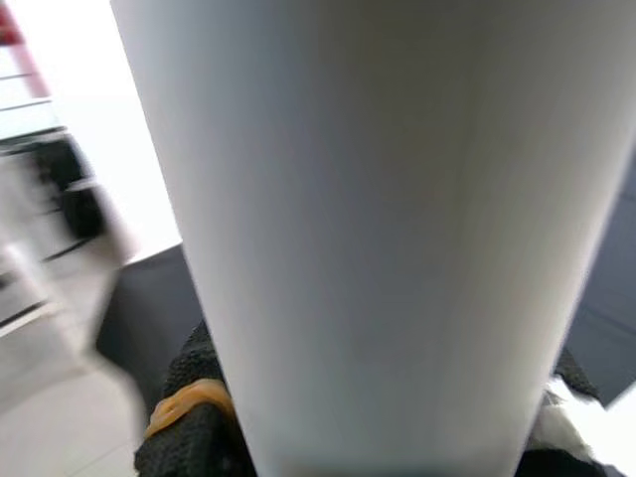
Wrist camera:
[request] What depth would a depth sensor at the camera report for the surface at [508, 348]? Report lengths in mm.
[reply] 46 mm
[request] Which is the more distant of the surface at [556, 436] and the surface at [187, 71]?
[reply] the surface at [556, 436]
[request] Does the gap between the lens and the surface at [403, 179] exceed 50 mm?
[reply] no
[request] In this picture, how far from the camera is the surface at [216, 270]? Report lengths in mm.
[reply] 46 mm
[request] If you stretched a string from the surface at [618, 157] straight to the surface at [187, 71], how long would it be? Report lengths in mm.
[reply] 41 mm
